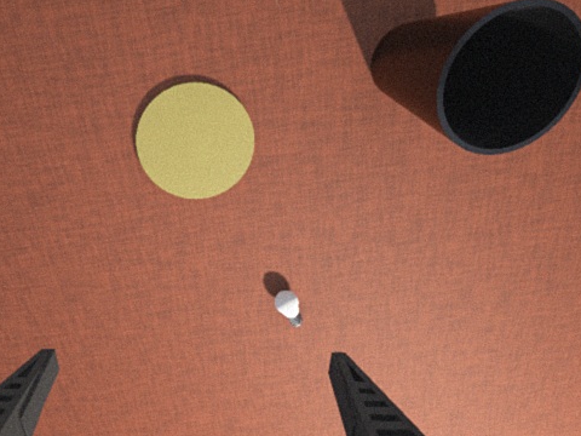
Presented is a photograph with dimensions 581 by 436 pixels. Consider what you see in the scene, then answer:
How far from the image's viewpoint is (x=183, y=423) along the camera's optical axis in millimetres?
431

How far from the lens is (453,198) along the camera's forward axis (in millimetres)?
379

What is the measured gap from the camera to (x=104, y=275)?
339 mm

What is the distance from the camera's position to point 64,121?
280mm

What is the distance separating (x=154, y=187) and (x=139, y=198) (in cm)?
1.5

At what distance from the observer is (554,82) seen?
0.798 ft

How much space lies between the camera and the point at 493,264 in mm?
418

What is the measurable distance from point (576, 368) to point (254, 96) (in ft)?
1.459

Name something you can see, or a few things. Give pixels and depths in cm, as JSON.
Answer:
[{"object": "cup", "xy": [489, 72], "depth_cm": 28.1}, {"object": "coaster", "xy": [195, 141], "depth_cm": 30.5}, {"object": "bulb", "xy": [288, 307], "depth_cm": 36.8}]

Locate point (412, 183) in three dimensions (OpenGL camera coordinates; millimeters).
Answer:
(93, 27, -365)

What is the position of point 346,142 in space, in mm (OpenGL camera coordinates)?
(40, 57, -337)

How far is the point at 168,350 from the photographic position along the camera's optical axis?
1.268 ft

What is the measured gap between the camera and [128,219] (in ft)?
1.059
